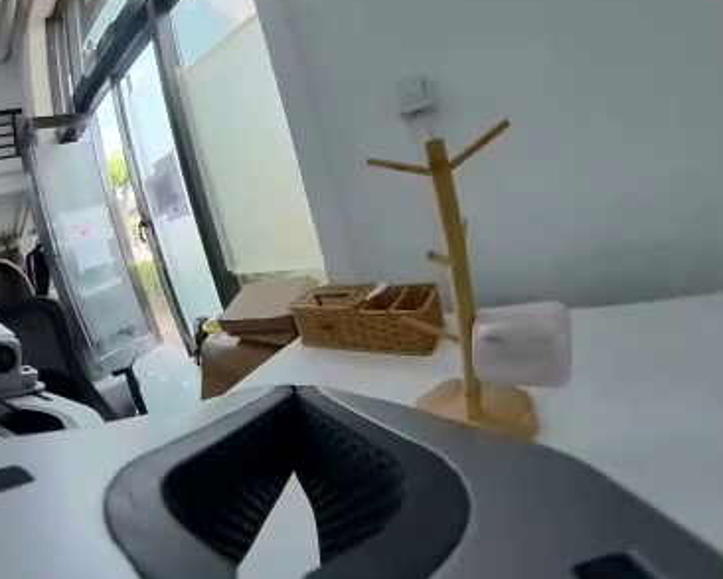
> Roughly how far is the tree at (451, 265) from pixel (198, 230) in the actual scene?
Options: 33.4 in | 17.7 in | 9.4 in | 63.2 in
63.2 in
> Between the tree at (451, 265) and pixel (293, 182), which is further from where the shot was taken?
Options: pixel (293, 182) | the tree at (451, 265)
pixel (293, 182)
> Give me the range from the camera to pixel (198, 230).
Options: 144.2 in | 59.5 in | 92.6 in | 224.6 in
59.5 in
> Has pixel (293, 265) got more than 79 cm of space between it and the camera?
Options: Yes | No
Yes
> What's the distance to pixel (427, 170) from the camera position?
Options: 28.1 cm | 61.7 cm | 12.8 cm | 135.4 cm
28.1 cm
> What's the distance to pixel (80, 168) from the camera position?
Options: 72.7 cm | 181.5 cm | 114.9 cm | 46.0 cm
181.5 cm
